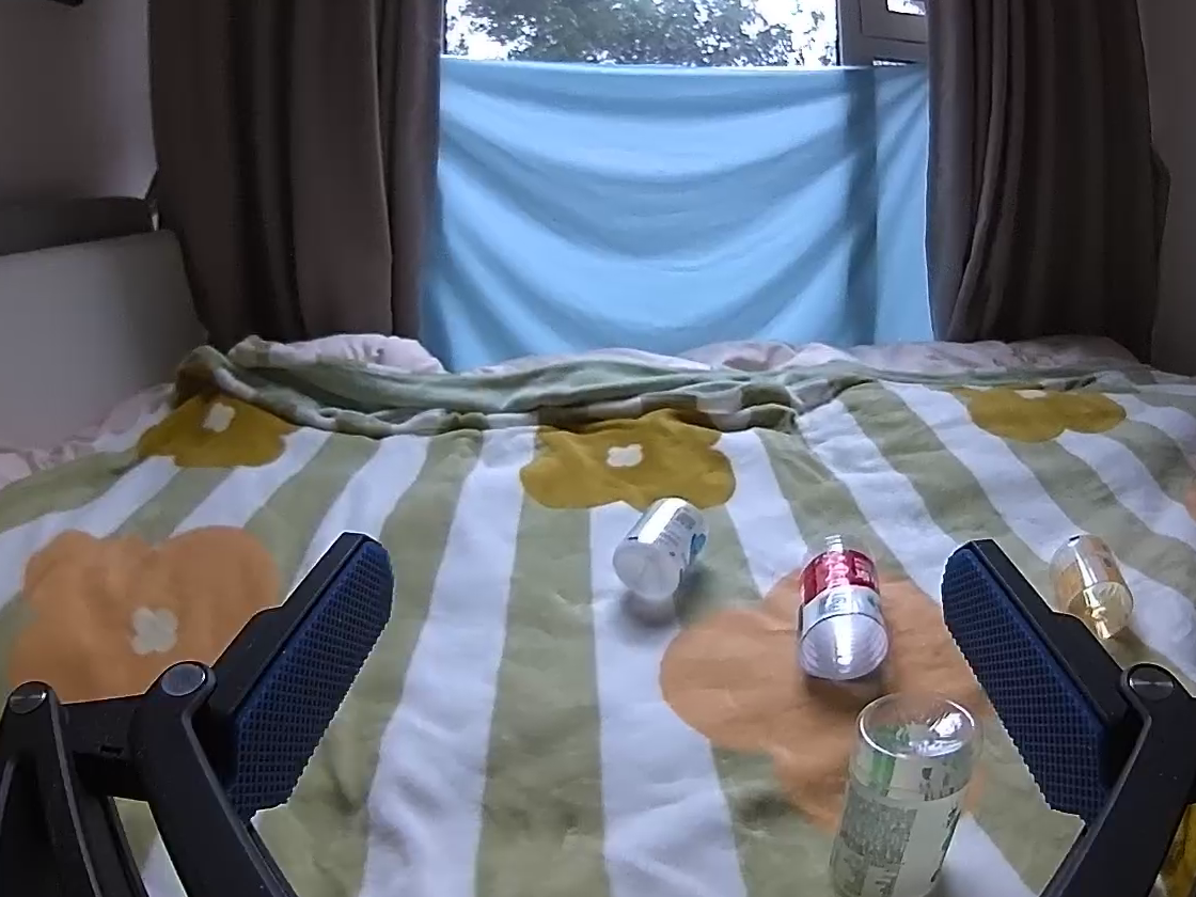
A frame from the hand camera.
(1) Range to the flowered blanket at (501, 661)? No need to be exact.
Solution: approximately 468mm
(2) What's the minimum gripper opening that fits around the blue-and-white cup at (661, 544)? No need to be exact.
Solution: approximately 58mm
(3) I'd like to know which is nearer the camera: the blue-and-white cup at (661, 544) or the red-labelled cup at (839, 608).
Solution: the red-labelled cup
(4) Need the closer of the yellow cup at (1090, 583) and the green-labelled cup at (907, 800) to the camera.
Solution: the green-labelled cup
